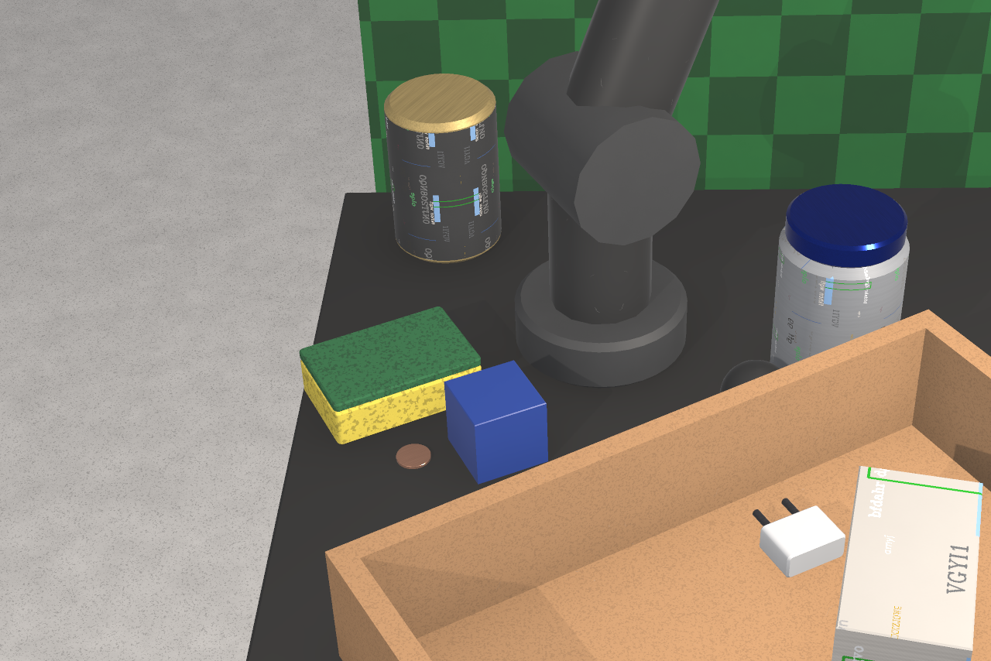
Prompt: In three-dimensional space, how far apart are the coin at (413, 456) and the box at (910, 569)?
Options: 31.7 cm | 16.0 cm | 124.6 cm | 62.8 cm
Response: 31.7 cm

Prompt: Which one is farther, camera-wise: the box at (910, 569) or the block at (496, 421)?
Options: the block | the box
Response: the block

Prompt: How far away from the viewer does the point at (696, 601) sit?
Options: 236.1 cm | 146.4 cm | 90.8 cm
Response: 90.8 cm

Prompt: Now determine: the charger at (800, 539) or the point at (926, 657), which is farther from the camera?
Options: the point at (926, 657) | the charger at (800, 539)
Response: the charger at (800, 539)

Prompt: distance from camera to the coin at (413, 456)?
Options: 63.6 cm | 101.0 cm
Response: 101.0 cm

